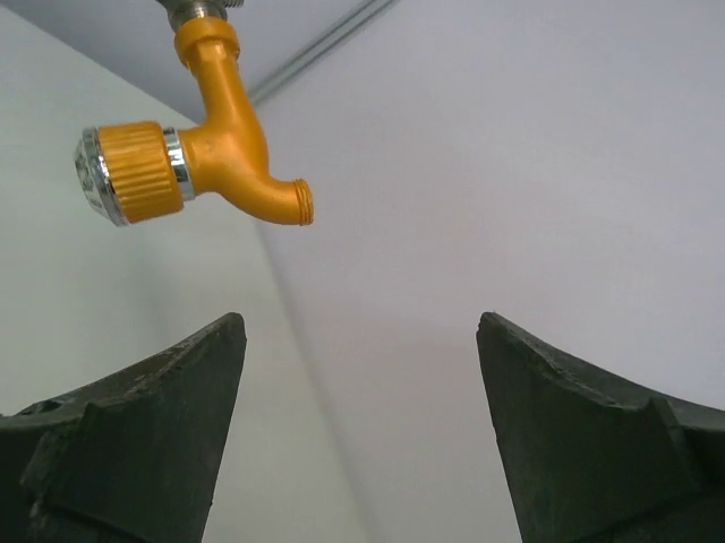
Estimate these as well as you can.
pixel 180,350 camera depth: 10.8 cm
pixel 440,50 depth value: 81.9 cm
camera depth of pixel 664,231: 62.3 cm
